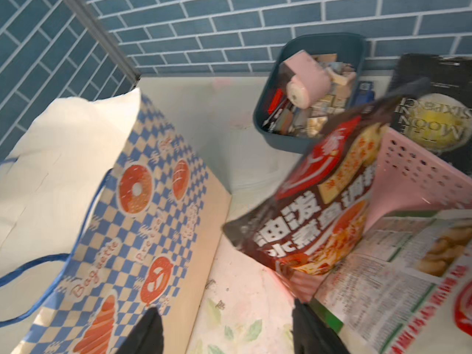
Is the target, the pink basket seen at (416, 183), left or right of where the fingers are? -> right
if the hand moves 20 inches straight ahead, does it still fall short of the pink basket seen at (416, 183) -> Nope
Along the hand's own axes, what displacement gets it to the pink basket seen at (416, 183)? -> Right 11.2 inches, down 3.4 inches and forward 10.3 inches
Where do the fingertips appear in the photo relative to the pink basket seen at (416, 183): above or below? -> Below
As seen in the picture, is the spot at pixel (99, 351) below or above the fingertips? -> Below
